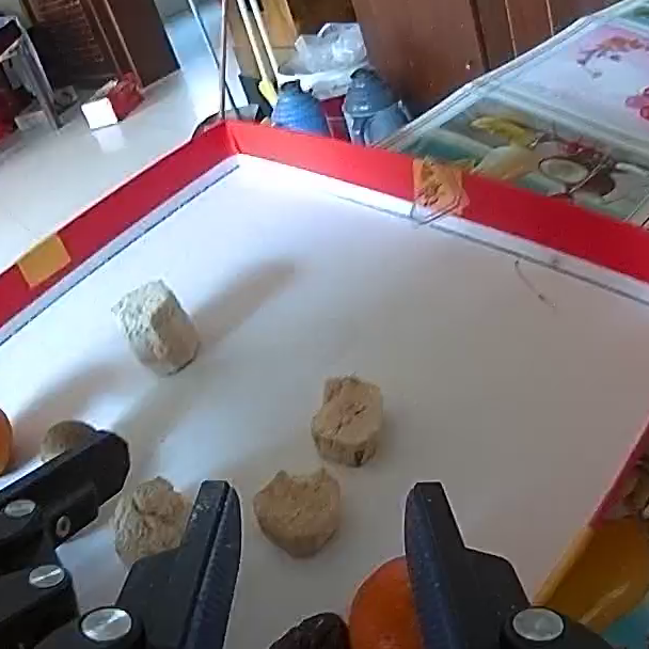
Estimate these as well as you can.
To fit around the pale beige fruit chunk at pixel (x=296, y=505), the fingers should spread 2.4 centimetres.
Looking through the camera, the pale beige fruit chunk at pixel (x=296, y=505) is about 17.1 centimetres away.
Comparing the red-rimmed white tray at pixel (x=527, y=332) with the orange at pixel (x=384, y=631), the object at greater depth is the red-rimmed white tray.
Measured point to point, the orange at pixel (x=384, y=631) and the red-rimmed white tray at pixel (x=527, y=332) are 12.2 centimetres apart.
